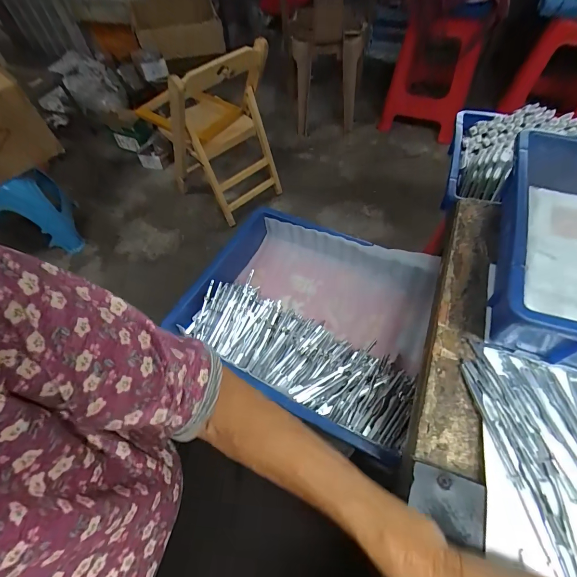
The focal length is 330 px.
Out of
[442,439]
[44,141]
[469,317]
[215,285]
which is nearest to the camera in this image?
[442,439]

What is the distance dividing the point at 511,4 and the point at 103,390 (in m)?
1.542

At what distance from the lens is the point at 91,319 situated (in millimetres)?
204

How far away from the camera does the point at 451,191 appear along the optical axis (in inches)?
21.27

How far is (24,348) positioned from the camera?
0.554ft

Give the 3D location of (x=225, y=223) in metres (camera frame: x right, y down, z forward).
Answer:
(-0.316, -0.326, 1.643)

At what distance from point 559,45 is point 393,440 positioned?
5.279 ft

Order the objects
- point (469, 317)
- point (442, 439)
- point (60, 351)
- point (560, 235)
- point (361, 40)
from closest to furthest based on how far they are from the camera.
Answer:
point (60, 351), point (442, 439), point (469, 317), point (560, 235), point (361, 40)

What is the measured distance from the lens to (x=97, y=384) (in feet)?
0.651

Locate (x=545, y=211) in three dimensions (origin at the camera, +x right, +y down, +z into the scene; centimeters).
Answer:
(32.3, -9.7, 41.0)

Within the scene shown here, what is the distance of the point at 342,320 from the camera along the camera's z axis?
1.772ft

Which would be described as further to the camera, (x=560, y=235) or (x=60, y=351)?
(x=560, y=235)

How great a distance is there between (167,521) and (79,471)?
0.099 m

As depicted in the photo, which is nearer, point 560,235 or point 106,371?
point 106,371

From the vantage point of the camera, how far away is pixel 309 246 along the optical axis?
605 millimetres

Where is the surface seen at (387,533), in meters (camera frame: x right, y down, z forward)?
(0.060, 0.148, 0.198)

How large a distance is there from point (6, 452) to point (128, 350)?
75 mm

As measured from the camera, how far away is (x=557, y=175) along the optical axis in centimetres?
40.9

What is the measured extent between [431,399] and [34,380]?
300 millimetres

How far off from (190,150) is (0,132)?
0.642 metres

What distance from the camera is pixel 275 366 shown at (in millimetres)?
443

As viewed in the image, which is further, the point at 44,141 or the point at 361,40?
the point at 361,40

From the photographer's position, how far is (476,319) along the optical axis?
33.9 cm
